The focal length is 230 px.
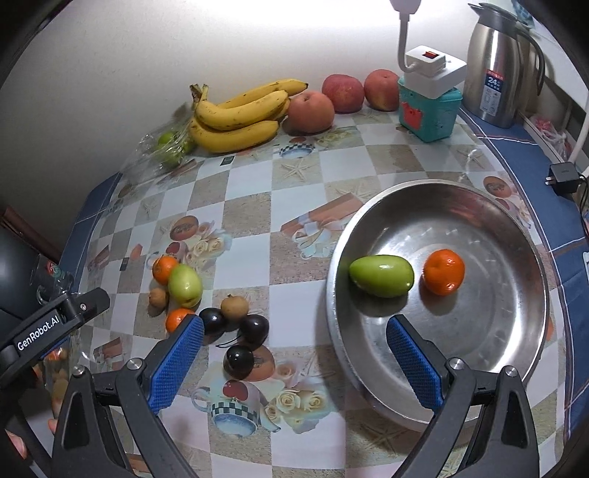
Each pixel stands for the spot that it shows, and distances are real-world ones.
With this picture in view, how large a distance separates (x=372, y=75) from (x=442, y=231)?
0.971ft

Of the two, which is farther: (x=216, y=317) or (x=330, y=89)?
(x=330, y=89)

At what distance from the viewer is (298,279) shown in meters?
0.222

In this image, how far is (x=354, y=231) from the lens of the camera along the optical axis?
0.643 ft

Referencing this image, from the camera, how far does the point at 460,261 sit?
153 millimetres

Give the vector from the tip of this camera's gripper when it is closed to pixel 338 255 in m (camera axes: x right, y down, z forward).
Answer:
(0.037, -0.035, 0.059)

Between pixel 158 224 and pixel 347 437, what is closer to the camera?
pixel 347 437

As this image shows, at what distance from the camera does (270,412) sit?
16.8 centimetres

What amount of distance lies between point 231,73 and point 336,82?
211 mm

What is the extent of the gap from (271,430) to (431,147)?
1.312ft

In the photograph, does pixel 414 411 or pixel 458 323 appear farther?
pixel 458 323

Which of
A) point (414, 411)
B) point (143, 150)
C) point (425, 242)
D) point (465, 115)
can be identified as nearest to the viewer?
point (414, 411)

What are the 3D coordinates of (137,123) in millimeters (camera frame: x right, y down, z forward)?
(-392, -326, 395)

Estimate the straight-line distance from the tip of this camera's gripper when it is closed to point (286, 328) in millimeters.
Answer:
81

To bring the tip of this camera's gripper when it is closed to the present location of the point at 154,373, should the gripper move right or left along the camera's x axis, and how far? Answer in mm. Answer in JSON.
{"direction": "left", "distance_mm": 51}

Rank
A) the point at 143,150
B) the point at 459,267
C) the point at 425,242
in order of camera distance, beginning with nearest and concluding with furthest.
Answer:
1. the point at 459,267
2. the point at 425,242
3. the point at 143,150

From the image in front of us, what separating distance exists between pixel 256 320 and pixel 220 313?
41 mm

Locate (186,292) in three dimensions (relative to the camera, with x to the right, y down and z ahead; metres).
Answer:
(-0.111, 0.040, 0.212)

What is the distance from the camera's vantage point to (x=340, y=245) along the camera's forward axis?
19.2 centimetres

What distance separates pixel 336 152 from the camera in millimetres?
288

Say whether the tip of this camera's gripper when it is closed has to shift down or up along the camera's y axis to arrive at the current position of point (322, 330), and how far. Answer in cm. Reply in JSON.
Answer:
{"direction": "down", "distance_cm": 3.3}

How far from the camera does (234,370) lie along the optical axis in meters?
0.180

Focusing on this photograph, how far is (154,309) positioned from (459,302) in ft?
1.146

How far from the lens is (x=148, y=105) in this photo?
363 mm

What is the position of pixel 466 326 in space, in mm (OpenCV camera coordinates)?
(162, 69, 157)

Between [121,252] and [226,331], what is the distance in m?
0.273

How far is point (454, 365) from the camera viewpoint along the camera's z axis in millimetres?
61
